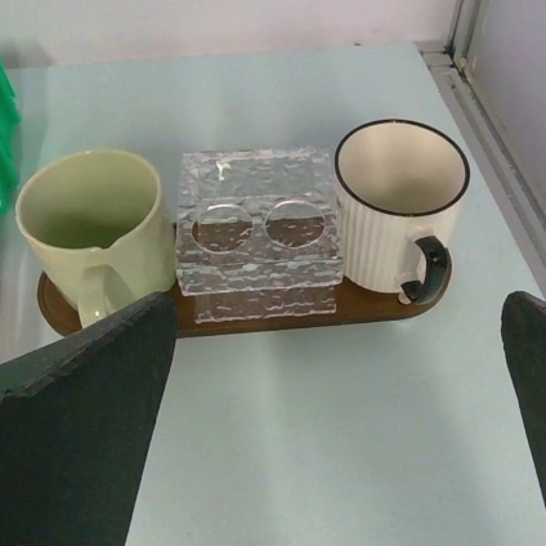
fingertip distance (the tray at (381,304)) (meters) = 0.258
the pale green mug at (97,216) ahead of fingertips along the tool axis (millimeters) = 176
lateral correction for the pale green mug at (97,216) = left
